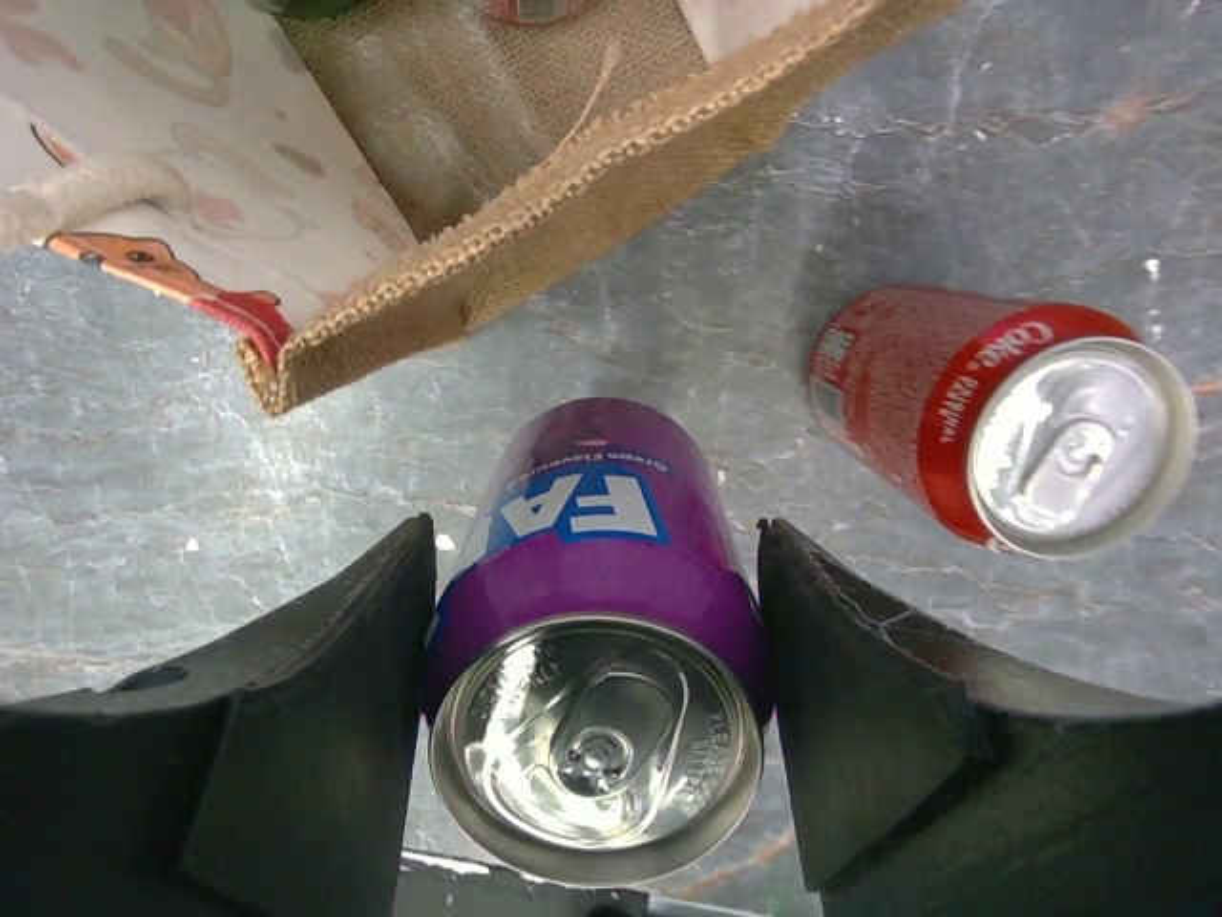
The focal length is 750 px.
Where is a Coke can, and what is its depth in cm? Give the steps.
Position in the image: (1028, 421)
Opposite edges: (987, 544), (1014, 303)
Apparent span = sqrt((1014 - 987)**2 + (544 - 303)**2) = 243 px
Actual span ~ 5.9 cm
Depth = focal length * actual span / apparent span = 750 * 5.9 / 243 = 18.2 cm
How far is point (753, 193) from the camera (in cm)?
26.2
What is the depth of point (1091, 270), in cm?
27.5
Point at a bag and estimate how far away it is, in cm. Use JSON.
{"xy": [260, 199], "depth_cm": 17.4}
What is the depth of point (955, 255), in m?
0.271
